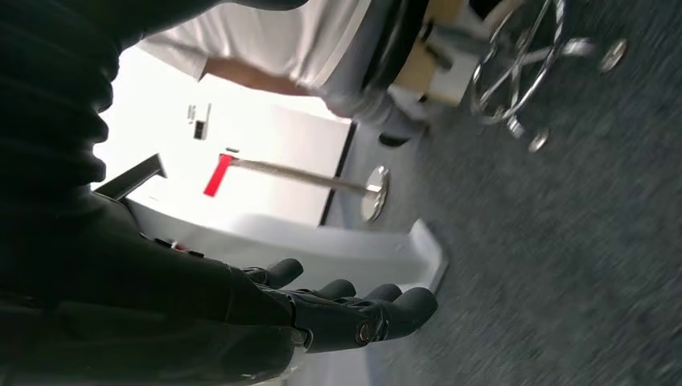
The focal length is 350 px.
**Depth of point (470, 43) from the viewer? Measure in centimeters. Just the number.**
91.5

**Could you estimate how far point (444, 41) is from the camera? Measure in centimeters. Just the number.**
91.6

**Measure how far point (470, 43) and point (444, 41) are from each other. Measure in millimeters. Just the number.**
69

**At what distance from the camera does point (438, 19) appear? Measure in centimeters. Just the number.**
89.1

